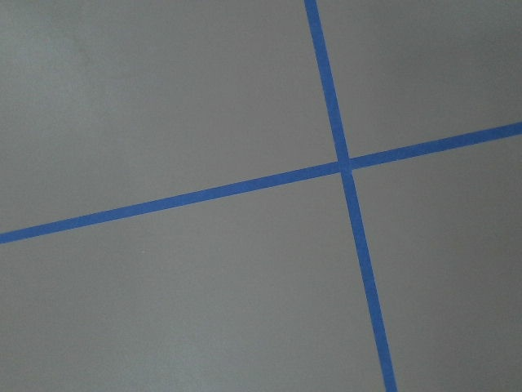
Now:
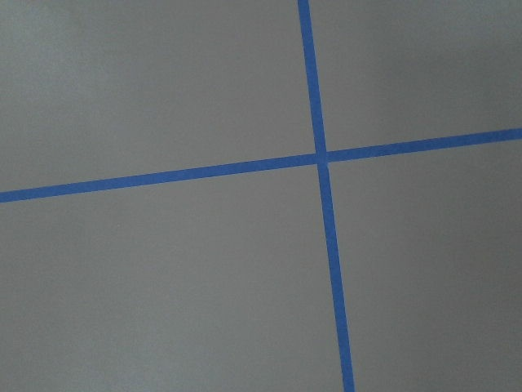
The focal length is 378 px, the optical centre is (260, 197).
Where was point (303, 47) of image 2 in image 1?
[314, 51]
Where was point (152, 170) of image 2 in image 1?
[171, 193]
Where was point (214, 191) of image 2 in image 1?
[236, 210]
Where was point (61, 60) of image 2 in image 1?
[70, 91]
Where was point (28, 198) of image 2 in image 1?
[52, 232]
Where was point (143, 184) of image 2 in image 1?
[163, 208]
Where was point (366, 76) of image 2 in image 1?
[385, 74]
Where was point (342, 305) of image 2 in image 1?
[380, 316]
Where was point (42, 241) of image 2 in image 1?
[70, 273]
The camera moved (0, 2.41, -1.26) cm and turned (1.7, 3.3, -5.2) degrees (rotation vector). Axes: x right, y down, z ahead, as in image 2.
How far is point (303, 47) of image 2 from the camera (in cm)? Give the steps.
Same point in image 1: (314, 51)
Lens distortion: small
With the camera's turn undone = (314, 51) rotated by (-1.7, -3.3, 5.2) degrees = (304, 69)
Disparity in y = 69 - 47 = 22 px
Pixels from centre = 69 - 197 = -128 px
Depth = (focal length * move down - pixels from centre * move ahead) / disparity = (378 * 2.41 - (-128) * (-1.26)) / 22 = (910.98 - 161.28) / 22 = 749.7 / 22 = 34.1 cm
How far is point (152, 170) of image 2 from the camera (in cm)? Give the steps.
Same point in image 1: (171, 193)
Lens distortion: small
With the camera's turn undone = (171, 193) rotated by (-1.7, -3.3, 5.2) degrees = (148, 195)
Disparity in y = 195 - 170 = 25 px
Pixels from centre = 195 - 197 = -2 px
Depth = (focal length * move down - pixels from centre * move ahead) / disparity = (378 * 2.41 - (-2) * (-1.26)) / 25 = (910.98 - 2.52) / 25 = 908.46 / 25 = 36.3 cm
